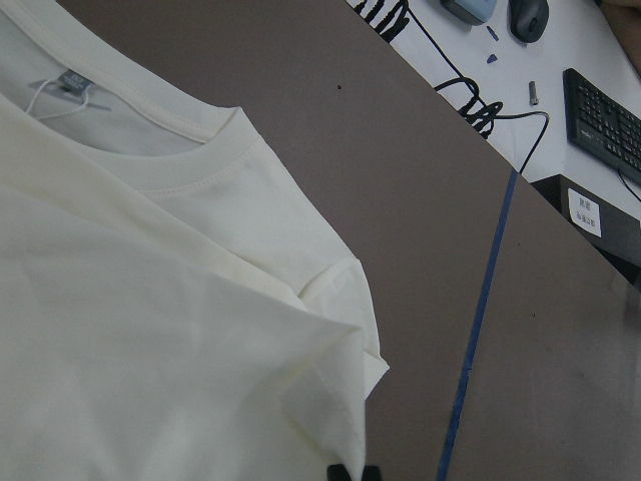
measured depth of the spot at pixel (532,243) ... 48.9 cm
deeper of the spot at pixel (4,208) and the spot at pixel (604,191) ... The spot at pixel (604,191)
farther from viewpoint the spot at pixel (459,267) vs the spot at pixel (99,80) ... The spot at pixel (459,267)
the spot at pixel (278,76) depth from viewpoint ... 34.4 cm
